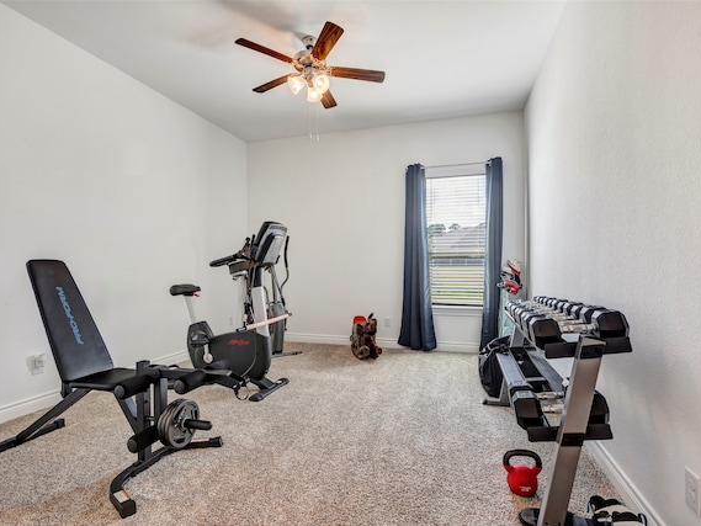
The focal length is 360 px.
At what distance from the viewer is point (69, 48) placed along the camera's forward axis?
271cm

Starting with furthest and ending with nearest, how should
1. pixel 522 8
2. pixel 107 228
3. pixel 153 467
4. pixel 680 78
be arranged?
pixel 107 228, pixel 522 8, pixel 153 467, pixel 680 78

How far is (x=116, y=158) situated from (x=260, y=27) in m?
1.68

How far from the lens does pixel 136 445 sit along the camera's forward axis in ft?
5.29

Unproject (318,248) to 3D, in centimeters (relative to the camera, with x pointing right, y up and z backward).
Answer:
(-42, 19, -464)

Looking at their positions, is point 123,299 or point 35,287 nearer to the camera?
point 35,287

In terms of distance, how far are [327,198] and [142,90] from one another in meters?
2.22

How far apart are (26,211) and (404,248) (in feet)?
11.1

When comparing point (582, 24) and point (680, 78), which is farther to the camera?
point (582, 24)

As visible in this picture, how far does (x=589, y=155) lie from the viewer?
1930mm

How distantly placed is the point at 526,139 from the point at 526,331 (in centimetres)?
301

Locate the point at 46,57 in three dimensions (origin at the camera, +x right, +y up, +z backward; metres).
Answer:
(-2.19, 1.48, -2.56)

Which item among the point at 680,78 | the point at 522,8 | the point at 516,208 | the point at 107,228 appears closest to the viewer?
the point at 680,78

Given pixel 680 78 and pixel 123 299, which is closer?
pixel 680 78

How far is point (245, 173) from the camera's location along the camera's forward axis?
4931 mm

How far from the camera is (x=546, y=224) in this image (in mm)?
2905

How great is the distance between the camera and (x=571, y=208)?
225cm

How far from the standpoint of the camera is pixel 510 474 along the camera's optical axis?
1.58 metres

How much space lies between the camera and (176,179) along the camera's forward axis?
3.77m

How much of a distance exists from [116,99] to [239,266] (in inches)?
72.1

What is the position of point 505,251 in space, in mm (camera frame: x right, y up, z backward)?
(1740, 126, -3995)

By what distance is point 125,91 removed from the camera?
3168mm

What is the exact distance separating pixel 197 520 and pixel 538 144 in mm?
3523
